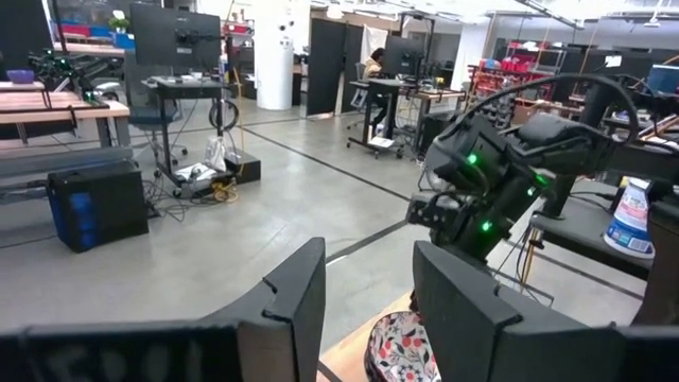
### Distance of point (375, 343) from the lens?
0.44 m.

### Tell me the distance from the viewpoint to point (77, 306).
The depth is 2.11 m.

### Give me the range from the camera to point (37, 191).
I'd say 3.14 m.

